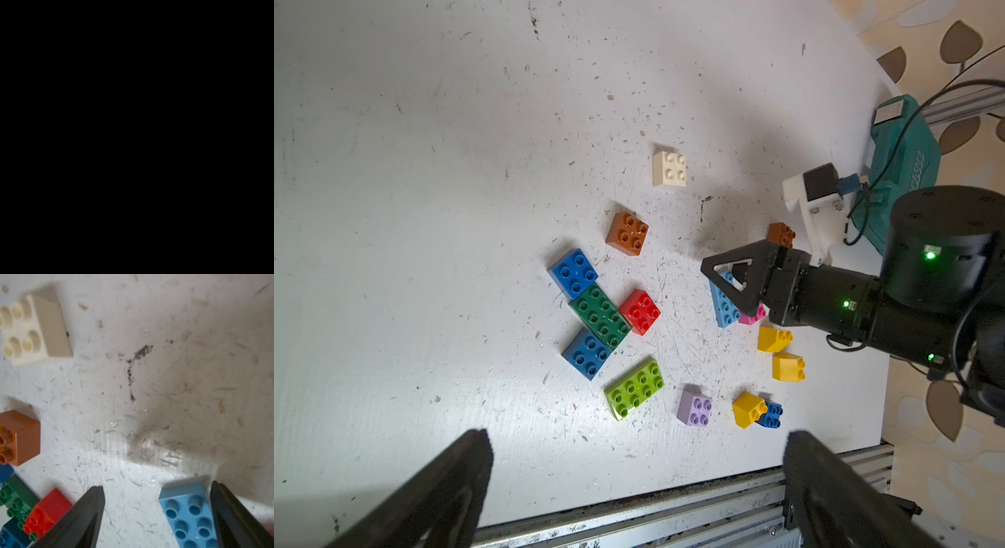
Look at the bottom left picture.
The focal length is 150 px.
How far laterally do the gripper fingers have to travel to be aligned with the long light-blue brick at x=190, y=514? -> Around 0.9 inches to the right.
